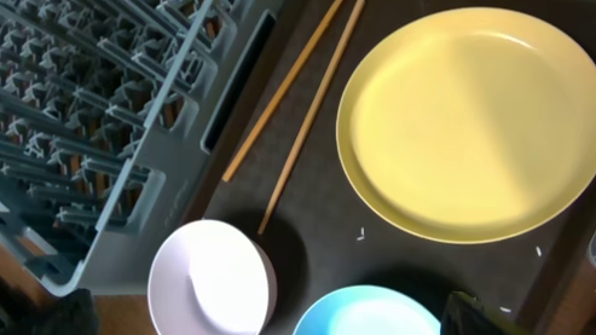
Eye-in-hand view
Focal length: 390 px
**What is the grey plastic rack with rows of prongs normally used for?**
Holding dishes while they dry.

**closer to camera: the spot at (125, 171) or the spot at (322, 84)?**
The spot at (125, 171)

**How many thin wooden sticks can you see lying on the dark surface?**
There are two thin wooden sticks.

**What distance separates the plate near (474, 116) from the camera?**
Approx. 32.3 cm

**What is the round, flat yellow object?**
A yellow plate.

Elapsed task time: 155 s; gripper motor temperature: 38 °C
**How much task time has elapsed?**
155 seconds.

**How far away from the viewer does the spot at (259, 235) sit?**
Approx. 36.2 cm

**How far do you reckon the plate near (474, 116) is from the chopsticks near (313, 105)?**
Approx. 13.4 cm

